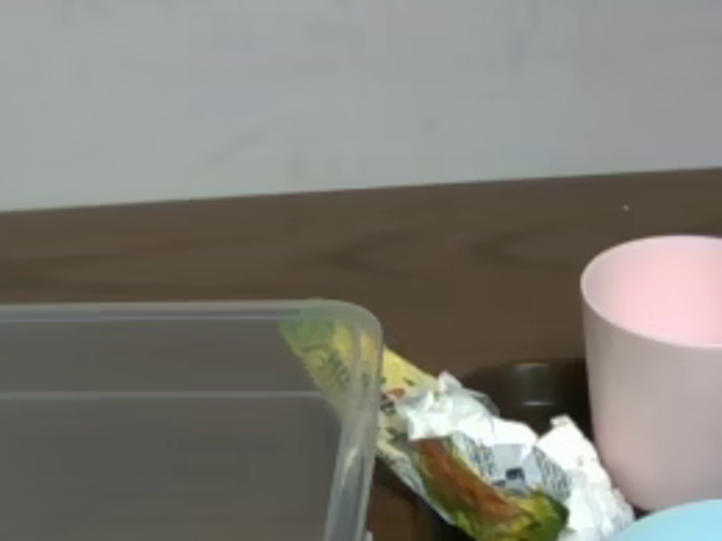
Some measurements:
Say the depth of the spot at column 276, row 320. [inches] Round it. 11 in.
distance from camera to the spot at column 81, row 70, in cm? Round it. 59 cm.
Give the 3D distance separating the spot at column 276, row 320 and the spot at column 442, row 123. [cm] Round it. 34 cm.
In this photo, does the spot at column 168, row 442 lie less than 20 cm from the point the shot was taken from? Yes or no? No.
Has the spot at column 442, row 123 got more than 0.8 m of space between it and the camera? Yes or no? No.
